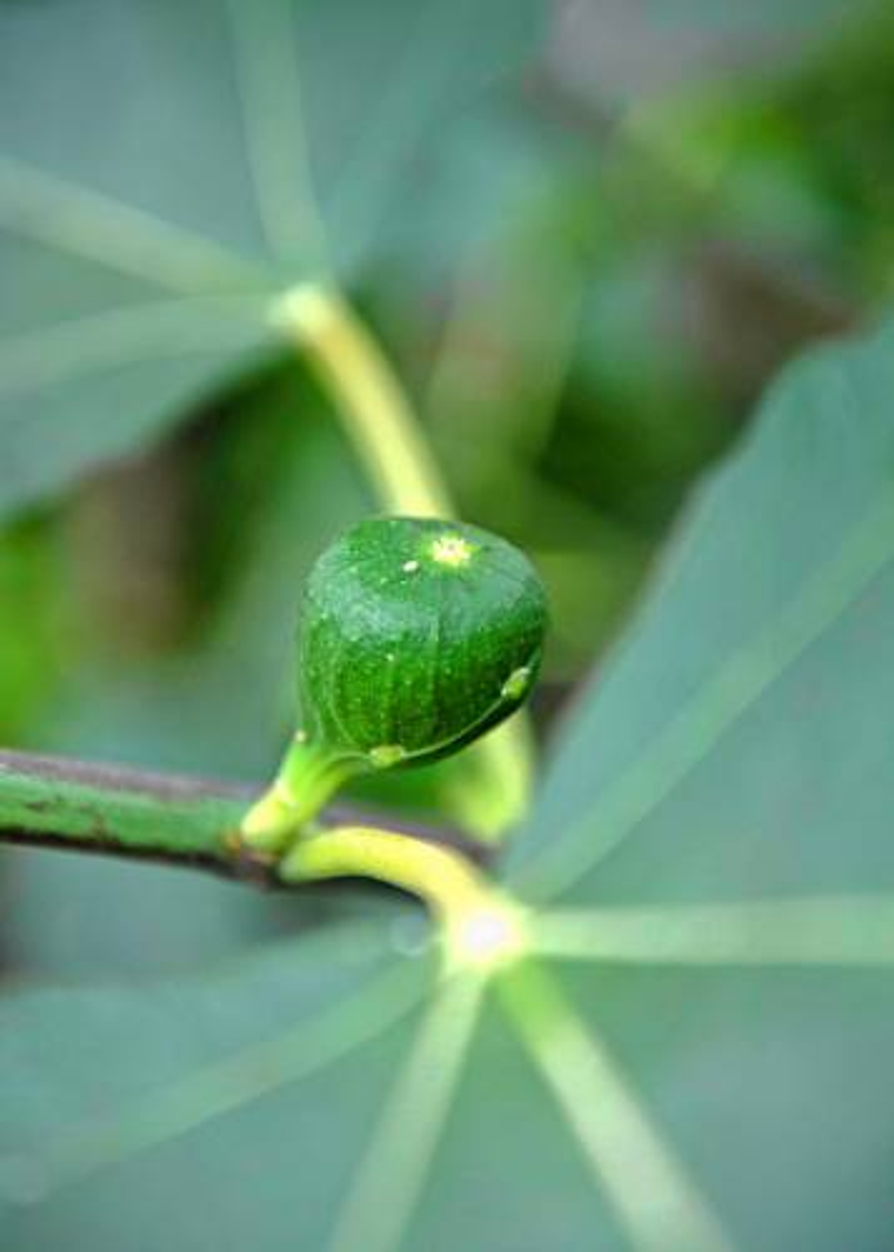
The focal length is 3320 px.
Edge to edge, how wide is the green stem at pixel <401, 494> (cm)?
0.6 cm
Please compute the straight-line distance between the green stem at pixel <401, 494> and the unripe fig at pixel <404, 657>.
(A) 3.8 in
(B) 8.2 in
A
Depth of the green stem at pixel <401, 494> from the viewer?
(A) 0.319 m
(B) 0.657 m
A
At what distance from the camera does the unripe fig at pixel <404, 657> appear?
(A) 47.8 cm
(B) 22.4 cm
B
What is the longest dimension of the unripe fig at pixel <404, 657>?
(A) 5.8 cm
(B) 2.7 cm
B
